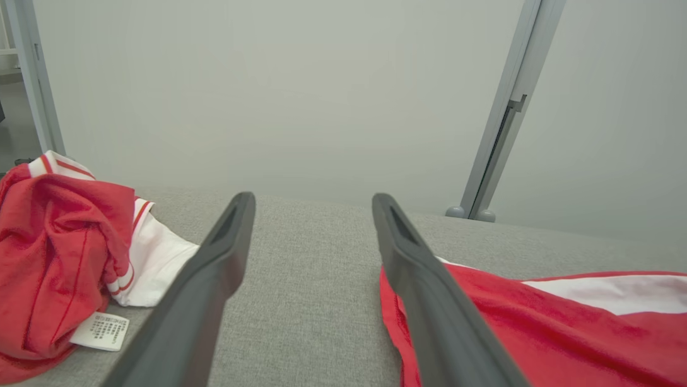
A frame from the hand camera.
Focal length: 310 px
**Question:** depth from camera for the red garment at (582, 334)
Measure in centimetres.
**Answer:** 22.8cm

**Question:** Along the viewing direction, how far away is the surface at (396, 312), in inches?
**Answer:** 9.5in

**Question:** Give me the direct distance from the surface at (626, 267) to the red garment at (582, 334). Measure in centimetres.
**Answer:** 20.1cm

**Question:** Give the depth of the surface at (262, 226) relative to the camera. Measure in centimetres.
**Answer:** 35.0cm

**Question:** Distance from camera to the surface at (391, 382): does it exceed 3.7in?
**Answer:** Yes

